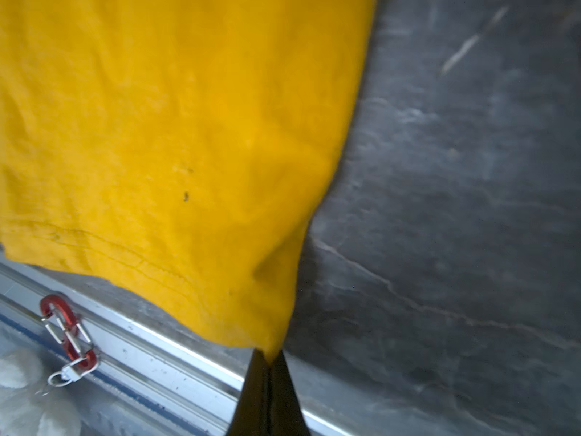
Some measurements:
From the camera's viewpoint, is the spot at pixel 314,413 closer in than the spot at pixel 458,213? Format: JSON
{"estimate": false}
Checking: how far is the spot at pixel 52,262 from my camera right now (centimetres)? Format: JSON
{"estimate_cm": 10.3}
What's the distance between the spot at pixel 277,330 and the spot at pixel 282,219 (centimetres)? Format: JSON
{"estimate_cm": 3.8}
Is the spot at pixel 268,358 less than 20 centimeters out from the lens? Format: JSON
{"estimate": true}
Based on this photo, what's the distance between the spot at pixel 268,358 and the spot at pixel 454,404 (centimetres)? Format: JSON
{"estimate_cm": 6.9}
